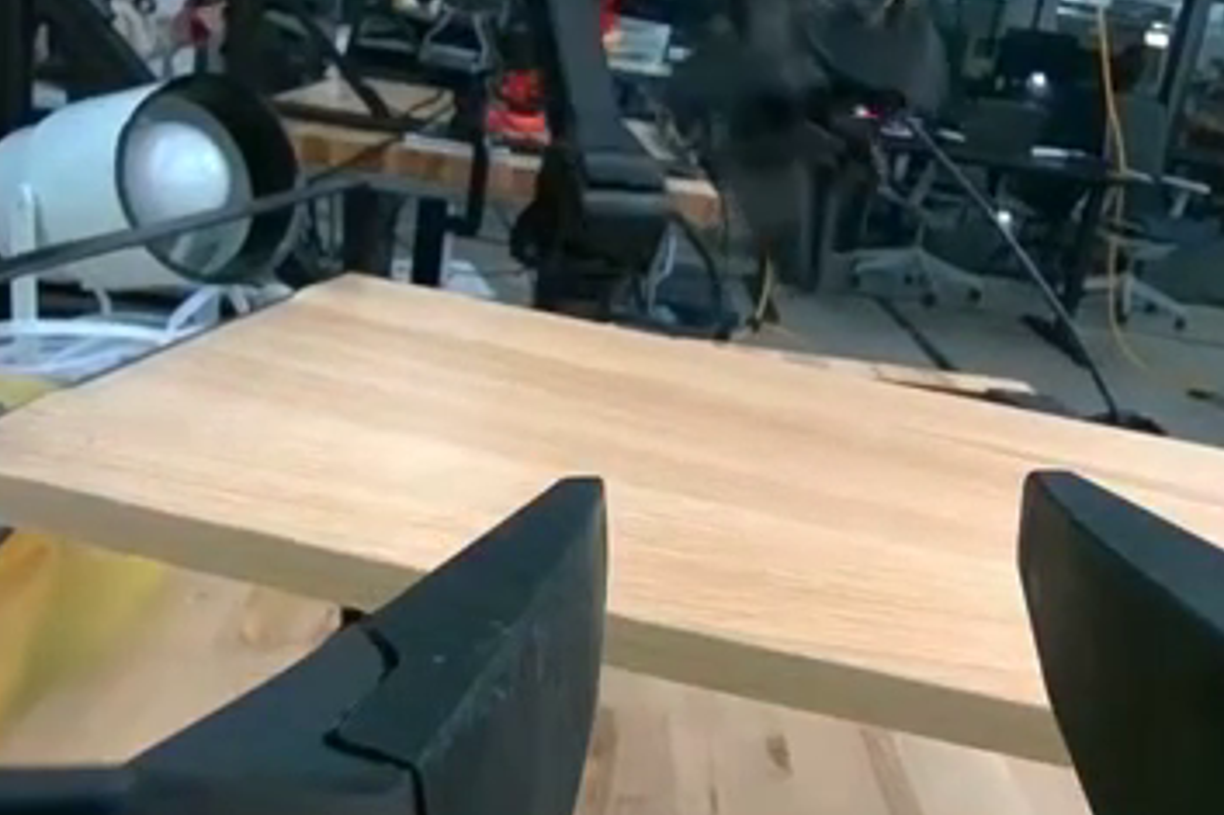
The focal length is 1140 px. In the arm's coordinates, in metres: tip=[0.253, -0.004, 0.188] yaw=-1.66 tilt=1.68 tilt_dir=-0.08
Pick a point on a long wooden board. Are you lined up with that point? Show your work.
Long wooden board: pixel (310, 452)
Spot straight below the gripper: below the image
Gap right in the image ≈ -0.102 m
Gap up in the image ≈ 0.151 m
Image right, in the arm's axes = (cos(yaw), sin(yaw)) = (cos(-1.66), sin(-1.66)) = (-0.089, -0.996)
Image up, in the arm's axes = (-sin(yaw), cos(yaw)) = (0.996, -0.089)
Move = gap right × image right + gap up × image up = -0.102 × (-0.089, -0.996) + 0.151 × (0.996, -0.089) = (0.159, 0.088) m
Target = tip + move = (0.253, -0.004) + (0.159, 0.088) = (0.412, 0.084) m
Length of the move = √(0.159² + 0.088²) = 0.182 m
Lined up (within 0.02 m)? 0.182 ≥ 0.02, so no
